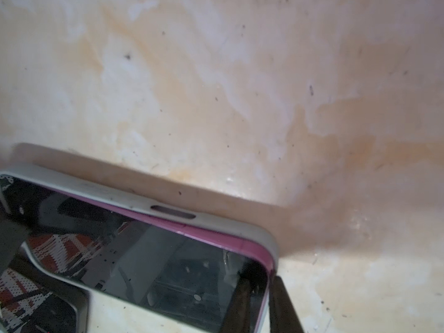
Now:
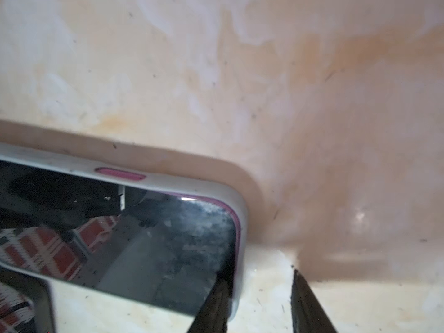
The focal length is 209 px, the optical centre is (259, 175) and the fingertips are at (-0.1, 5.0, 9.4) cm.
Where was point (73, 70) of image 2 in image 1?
[154, 132]
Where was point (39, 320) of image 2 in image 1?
[78, 324]
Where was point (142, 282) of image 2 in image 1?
[175, 303]
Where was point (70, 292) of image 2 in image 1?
[109, 302]
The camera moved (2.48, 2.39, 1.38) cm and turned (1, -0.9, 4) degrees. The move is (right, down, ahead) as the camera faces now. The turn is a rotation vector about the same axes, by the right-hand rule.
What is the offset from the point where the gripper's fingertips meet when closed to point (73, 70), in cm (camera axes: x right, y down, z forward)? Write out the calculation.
Match in image 1: (154, 132)
Lens distortion: small
Corrected for the turn = (154, 132) rotated by (-1, 0.9, -4) degrees = (156, 143)
Disparity in x = 156 - 73 = 83 px
Pixels from centre = 156 - 259 = -103 px
Depth = (focal length · move right - pixels from centre · move ahead) / disparity = (209 · 2.48 - (-103) · 1.38) / 83 = (518.32 - (-142.14)) / 83 = 660.46 / 83 = 8.0 cm
Right of the camera ≈ -7.1 cm
Down from the camera ≈ -3.7 cm
From the fingertips = (right, down, depth) - fingertips = (-7.1, -3.7, 8.0) - (-0.1, 5.0, 9.4) = (-7.0, -8.7, -1.4) cm
If I closed now, would that point be between the fingertips? no
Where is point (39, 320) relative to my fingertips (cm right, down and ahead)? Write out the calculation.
Match in image 1: (78, 324)
Lens distortion: small
Corrected for the turn = (78, 324) rotated by (-1, 0.9, -4) degrees = (92, 340)
Disparity in x = 92 - 39 = 53 px
Pixels from centre = 92 - 259 = -167 px
Depth = (focal length · move right - pixels from centre · move ahead) / disparity = (209 · 2.48 - (-167) · 1.38) / 53 = (518.32 - (-230.46)) / 53 = 748.78 / 53 = 14.1 cm
Right of the camera ≈ -14.9 cm
Down from the camera ≈ 9.2 cm
From the fingertips = (right, down, depth) - fingertips = (-14.9, 9.2, 14.1) - (-0.1, 5.0, 9.4) = (-14.8, 4.2, 4.7) cm
If I closed now, would that point be between the fingertips? no
